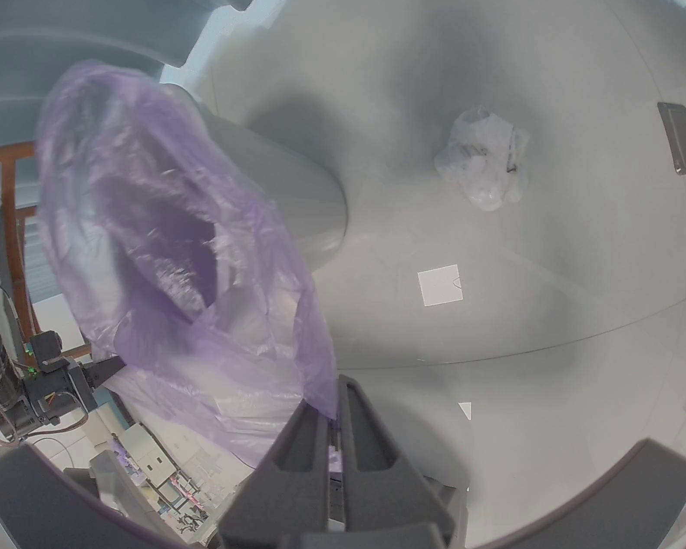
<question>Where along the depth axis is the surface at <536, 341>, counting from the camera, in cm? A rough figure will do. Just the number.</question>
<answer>25</answer>
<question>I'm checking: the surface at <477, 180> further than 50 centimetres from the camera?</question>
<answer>No.</answer>
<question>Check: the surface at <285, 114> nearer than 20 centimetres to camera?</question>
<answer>No.</answer>
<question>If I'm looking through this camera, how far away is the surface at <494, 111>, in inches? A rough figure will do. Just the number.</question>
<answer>8</answer>
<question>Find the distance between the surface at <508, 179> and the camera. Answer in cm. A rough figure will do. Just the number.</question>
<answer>19</answer>
